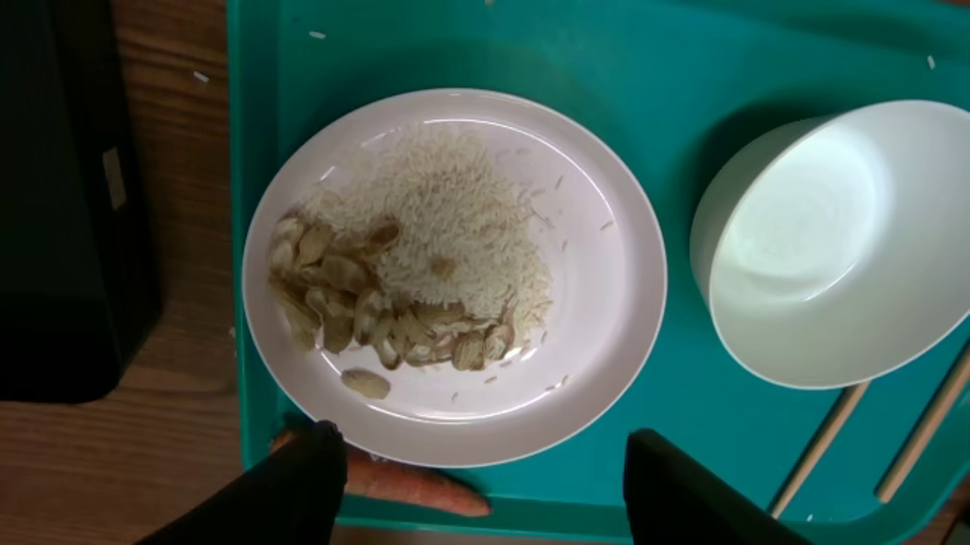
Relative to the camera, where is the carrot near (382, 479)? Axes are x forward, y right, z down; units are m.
0.261, -0.055, 0.109
